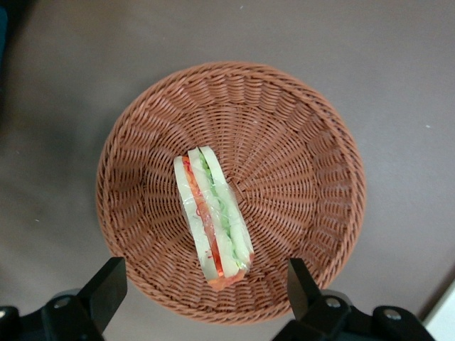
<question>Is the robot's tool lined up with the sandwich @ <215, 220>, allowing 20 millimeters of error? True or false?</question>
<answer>true</answer>
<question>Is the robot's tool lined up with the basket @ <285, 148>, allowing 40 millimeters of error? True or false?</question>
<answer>false</answer>
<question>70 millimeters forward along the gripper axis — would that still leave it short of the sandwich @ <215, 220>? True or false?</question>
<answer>true</answer>
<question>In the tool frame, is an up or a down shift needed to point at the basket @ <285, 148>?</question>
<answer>up</answer>
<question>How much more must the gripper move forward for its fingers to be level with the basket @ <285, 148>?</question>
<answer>17.3 centimeters</answer>
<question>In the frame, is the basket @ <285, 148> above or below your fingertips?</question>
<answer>above</answer>
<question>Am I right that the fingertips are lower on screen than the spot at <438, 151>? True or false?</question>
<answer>true</answer>
